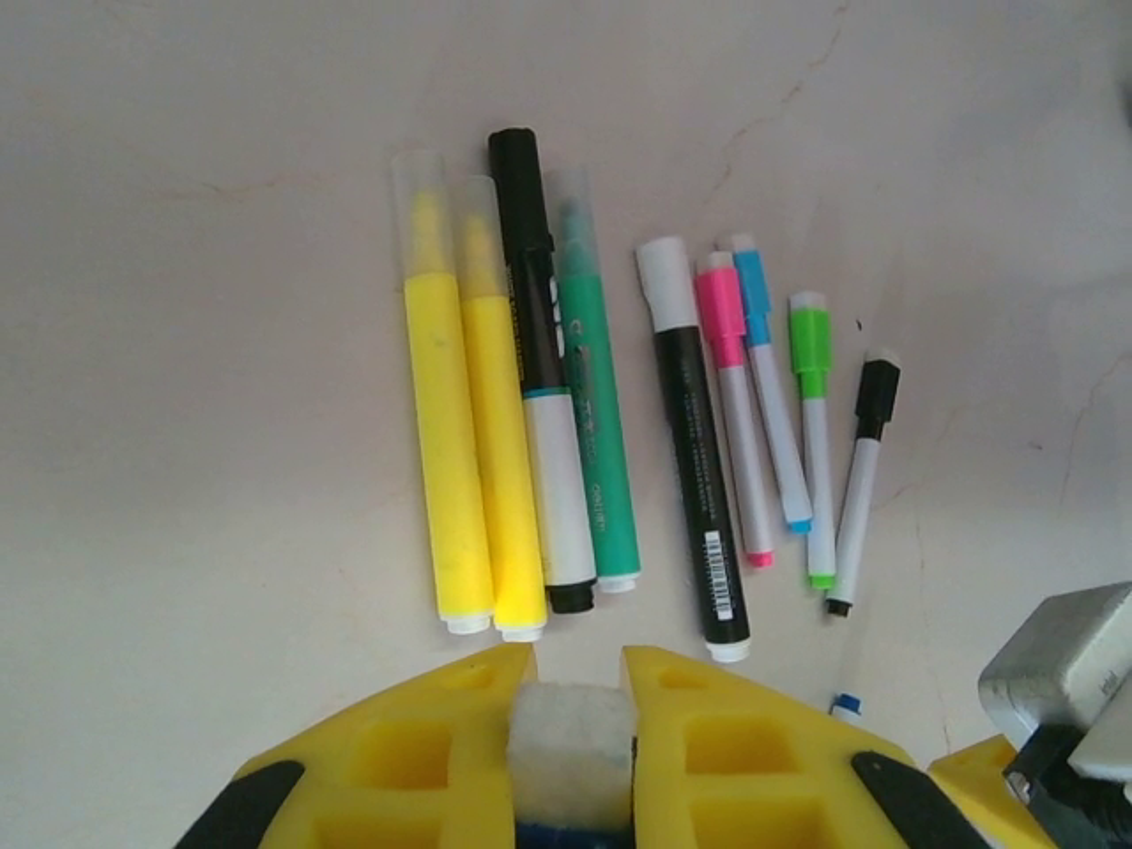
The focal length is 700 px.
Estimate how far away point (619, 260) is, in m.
0.238
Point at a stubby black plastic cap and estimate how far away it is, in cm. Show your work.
Location: (513, 149)
Edges: (509, 130), (529, 250)
Apparent size = √((529 - 509)² + (250 - 130)²) = 122 px
Physical size ≈ 3.7 cm
Distance from the camera = focal length × physical size / apparent size = 700 × 3.7 / 122 = 21.2 cm
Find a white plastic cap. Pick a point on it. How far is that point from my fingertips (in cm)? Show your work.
Where the fingertips would meet: pixel (578, 682), depth ≈ 9.4 cm
White plastic cap: pixel (662, 257), depth ≈ 23.3 cm
Ahead = object depth - fingertip depth = 23.3 - 9.4 = 13.9 cm
Right of the fingertips ≈ 3.0 cm
Down from the fingertips ≈ -9.1 cm
Total distance = √(ahead² + right² + down²) = √(13.9² + 3.0² + (-9.1)²) = 16.9 cm
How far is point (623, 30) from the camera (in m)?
0.250
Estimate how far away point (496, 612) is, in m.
0.194
